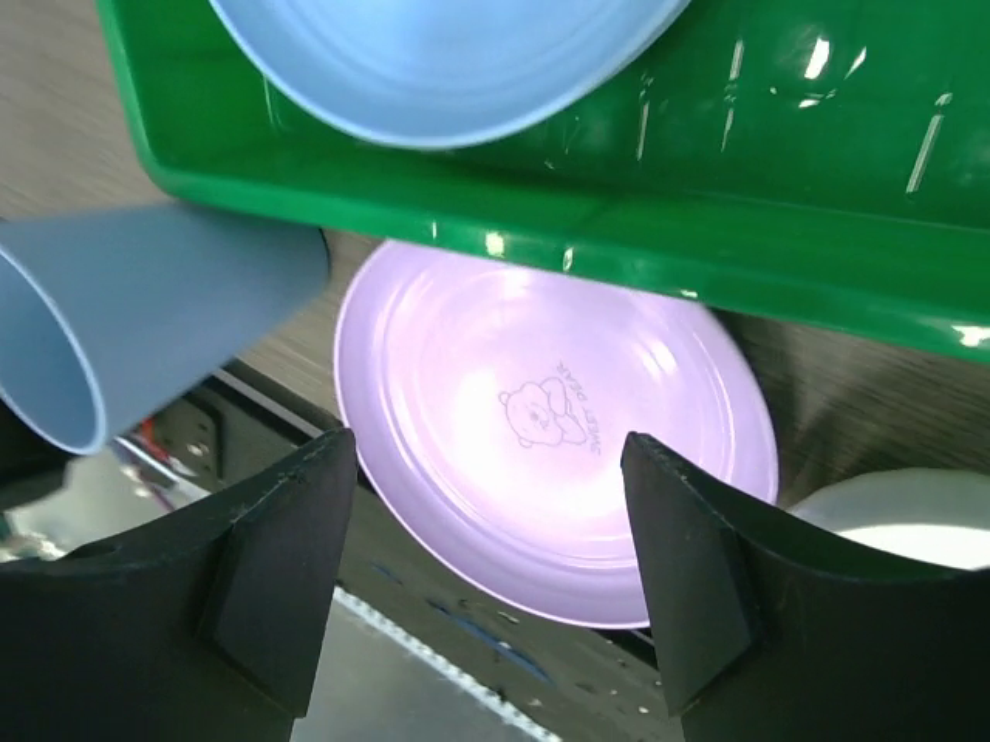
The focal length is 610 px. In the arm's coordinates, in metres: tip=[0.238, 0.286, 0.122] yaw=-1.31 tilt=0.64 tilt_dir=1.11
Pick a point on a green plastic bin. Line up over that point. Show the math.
Green plastic bin: pixel (785, 163)
Going straight down, the gripper lands at: (620, 314)
Error right in the picture ≈ 0.045 m
Error up in the picture ≈ 0.057 m
Picture right, in the arm's axes = (cos(yaw), sin(yaw)) = (cos(-1.31), sin(-1.31)) = (0.258, -0.966)
Picture up, in the arm's axes = (-sin(yaw), cos(yaw)) = (0.966, 0.258)
Move = error right * picture right + error up * picture up = 0.045 * (0.258, -0.966) + 0.057 * (0.966, 0.258) = (0.067, -0.029) m
Target = tip + move = (0.238, 0.286) + (0.067, -0.029) = (0.305, 0.257) m
Length of the move = sqrt(0.067^2 + (-0.029)^2) = 0.073 m
Lined up before moving (within 0.02 m)? 0.073 >= 0.02, so no
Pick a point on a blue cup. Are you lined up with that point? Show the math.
Blue cup: pixel (129, 302)
Going straight down, the gripper lands at: (620, 314)
Error right in the picture ≈ -0.141 m
Error up in the picture ≈ 0.011 m
Picture right, in the arm's axes = (cos(yaw), sin(yaw)) = (cos(-1.31), sin(-1.31)) = (0.258, -0.966)
Picture up, in the arm's axes = (-sin(yaw), cos(yaw)) = (0.966, 0.258)
Move = error right * picture right + error up * picture up = -0.141 * (0.258, -0.966) + 0.011 * (0.966, 0.258) = (-0.026, 0.139) m
Target = tip + move = (0.238, 0.286) + (-0.026, 0.139) = (0.212, 0.425) m
Length of the move = sqrt((-0.026)^2 + 0.139^2) = 0.141 m
Lined up (within 0.02 m)? 0.141 >= 0.02, so no
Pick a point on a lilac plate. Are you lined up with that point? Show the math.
Lilac plate: pixel (497, 382)
Going straight down, the gripper lands at: (620, 314)
Error right in the picture ≈ -0.055 m
Error up in the picture ≈ -0.045 m
Picture right, in the arm's axes = (cos(yaw), sin(yaw)) = (cos(-1.31), sin(-1.31)) = (0.258, -0.966)
Picture up, in the arm's axes = (-sin(yaw), cos(yaw)) = (0.966, 0.258)
Move = error right * picture right + error up * picture up = -0.055 * (0.258, -0.966) + (-0.045) * (0.966, 0.258) = (-0.058, 0.042) m
Target = tip + move = (0.238, 0.286) + (-0.058, 0.042) = (0.180, 0.328) m
Length of the move = sqrt((-0.058)^2 + 0.042^2) = 0.072 m
Lined up (within 0.02 m)? 0.072 >= 0.02, so no
